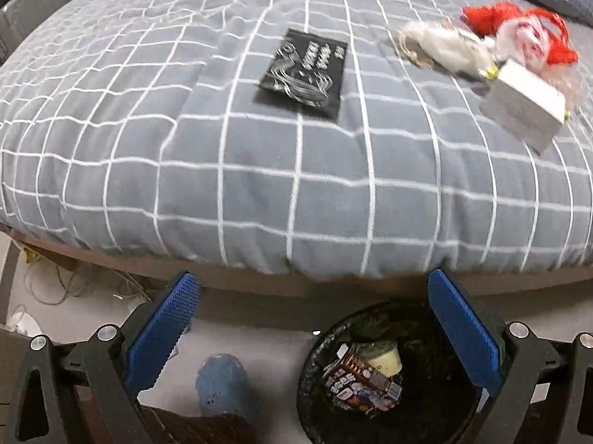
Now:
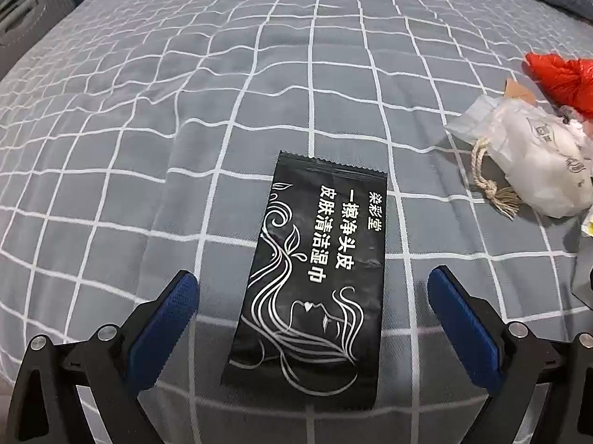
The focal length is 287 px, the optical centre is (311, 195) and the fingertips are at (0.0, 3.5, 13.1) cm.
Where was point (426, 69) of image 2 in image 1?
[382, 10]
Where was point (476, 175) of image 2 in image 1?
[404, 49]
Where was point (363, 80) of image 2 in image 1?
[339, 12]
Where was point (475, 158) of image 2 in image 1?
[401, 38]
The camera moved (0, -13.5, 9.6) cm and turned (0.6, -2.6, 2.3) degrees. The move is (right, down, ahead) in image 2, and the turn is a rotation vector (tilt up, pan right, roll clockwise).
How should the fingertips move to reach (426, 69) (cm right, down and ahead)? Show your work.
In image 1: (382, 10)
Lens distortion: too large to triangulate
Depth ~ 21.1 cm
Right of the camera ~ 9.7 cm
Down from the camera ~ -10.6 cm
Offset = (right, down, depth) - fingertips = (9.7, -10.6, 21.1) - (0.0, 3.5, 13.1) = (9.7, -14.1, 8.0) cm
Would closing now pinch that exact spot? no
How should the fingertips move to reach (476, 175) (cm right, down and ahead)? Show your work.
In image 1: (404, 49)
Lens distortion: too large to triangulate
Depth ~ 14.7 cm
Right of the camera ~ 9.6 cm
Down from the camera ~ -1.2 cm
Offset = (right, down, depth) - fingertips = (9.6, -1.2, 14.7) - (0.0, 3.5, 13.1) = (9.6, -4.7, 1.6) cm
Would closing now pinch that exact spot? no
